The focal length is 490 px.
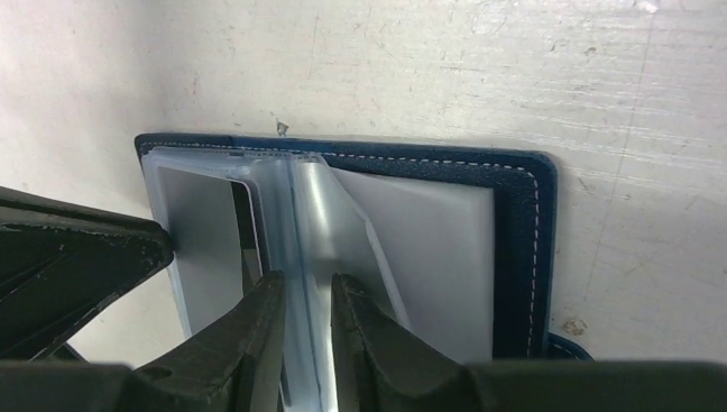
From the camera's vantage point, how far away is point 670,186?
0.094 meters

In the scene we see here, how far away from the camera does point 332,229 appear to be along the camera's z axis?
14.1cm

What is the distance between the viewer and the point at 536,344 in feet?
0.378

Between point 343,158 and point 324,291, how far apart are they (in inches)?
1.70

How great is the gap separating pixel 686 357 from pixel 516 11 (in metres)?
0.078

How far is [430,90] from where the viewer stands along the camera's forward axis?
4.54 inches

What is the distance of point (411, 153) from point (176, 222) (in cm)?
10.2

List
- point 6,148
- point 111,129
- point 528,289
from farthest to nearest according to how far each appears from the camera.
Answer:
point 6,148
point 111,129
point 528,289

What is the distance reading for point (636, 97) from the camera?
93 millimetres

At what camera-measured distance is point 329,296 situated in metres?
0.150

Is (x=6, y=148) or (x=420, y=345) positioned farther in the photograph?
(x=6, y=148)

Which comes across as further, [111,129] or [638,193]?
[111,129]

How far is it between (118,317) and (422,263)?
23.4 centimetres

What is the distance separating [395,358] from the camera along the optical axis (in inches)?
3.21

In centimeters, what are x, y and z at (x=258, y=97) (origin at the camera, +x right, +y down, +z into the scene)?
(-3.2, -3.3, 14.9)

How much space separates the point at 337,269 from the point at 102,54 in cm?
13.9

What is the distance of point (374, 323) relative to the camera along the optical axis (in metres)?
0.100

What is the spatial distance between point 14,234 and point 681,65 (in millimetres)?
166

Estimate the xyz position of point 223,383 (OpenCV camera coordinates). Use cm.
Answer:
(-1.9, 2.4, 6.2)

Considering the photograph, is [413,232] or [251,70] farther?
[251,70]

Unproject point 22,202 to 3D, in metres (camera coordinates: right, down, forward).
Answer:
(-0.109, -0.001, 0.145)

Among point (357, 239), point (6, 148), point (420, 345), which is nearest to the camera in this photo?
point (420, 345)

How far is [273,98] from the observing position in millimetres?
145
